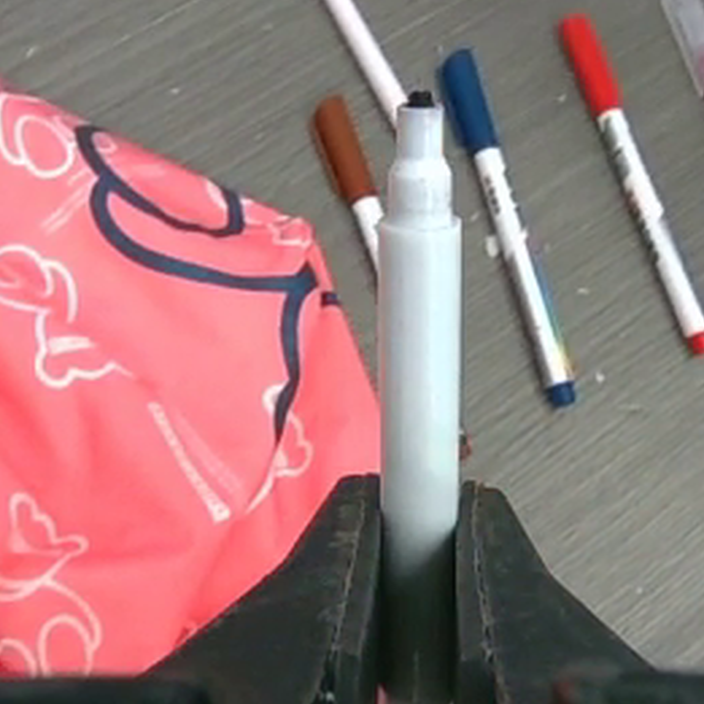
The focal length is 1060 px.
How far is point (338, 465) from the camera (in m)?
0.346
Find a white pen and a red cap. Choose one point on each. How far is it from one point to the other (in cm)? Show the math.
White pen: at (419, 225), depth ≈ 11.2 cm
Red cap: at (589, 57), depth ≈ 41.0 cm
Gap in the image plane ≈ 12.8 cm
Depth gap = 41.0 - 11.2 = 29.8 cm
Straight-line distance = sqrt(gap in the image plane^2 + depth gap^2) = sqrt(12.8^2 + 29.8^2) = 32.4 cm
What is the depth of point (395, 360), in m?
0.118
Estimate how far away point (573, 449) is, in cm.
38.2
